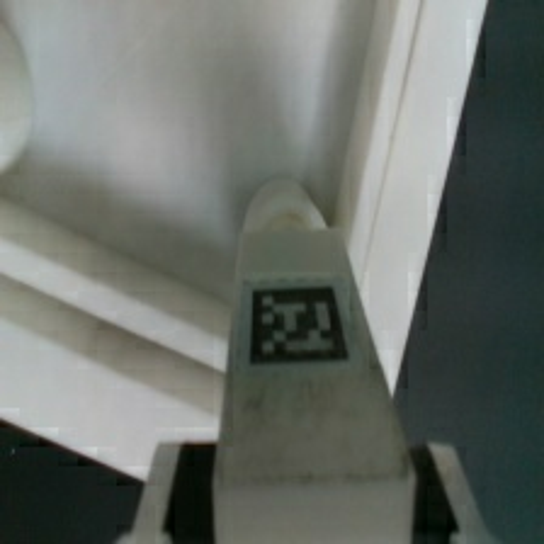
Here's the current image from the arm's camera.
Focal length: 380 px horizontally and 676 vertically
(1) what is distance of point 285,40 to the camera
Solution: Around 0.149 meters
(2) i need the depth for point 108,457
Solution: Around 0.138 meters
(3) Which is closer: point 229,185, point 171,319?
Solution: Point 171,319
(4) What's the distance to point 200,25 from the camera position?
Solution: Around 0.145 meters
